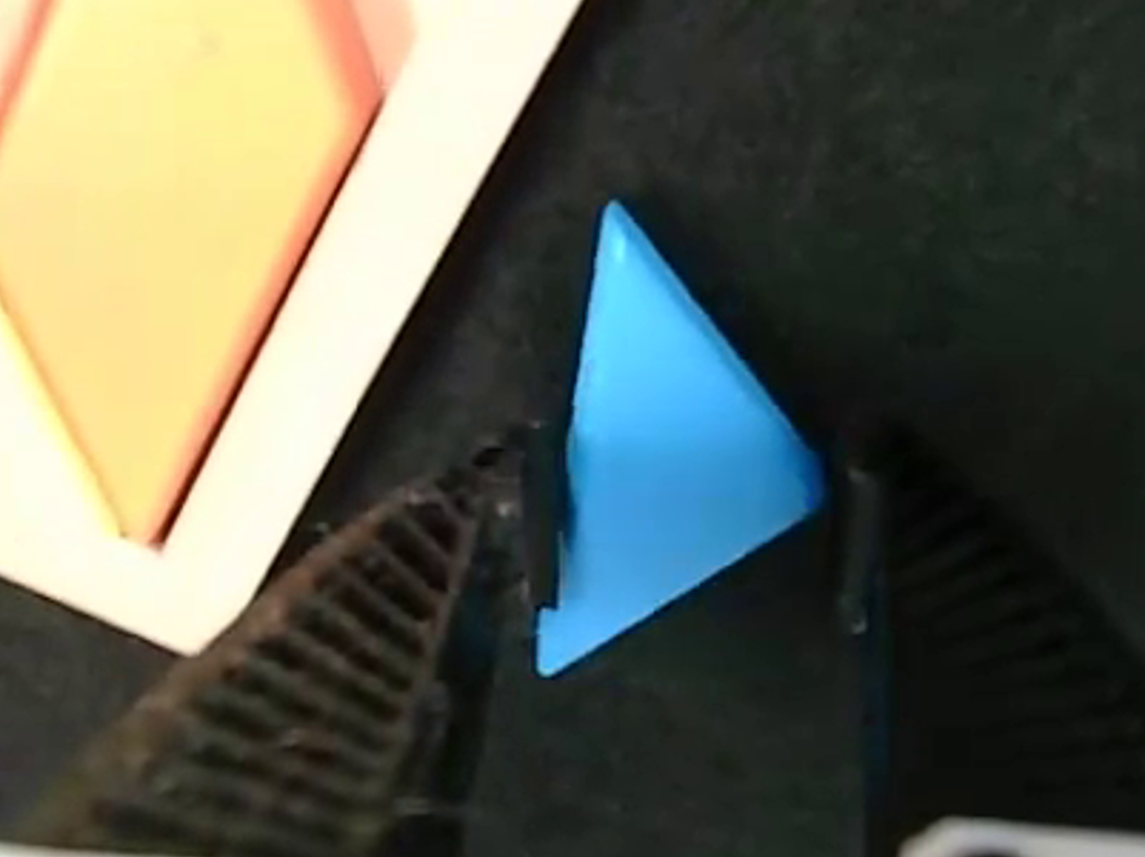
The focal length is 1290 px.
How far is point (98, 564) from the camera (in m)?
0.13
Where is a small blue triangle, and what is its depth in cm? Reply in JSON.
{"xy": [689, 469], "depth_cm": 12.2}
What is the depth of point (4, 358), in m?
0.12
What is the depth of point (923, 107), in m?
0.12
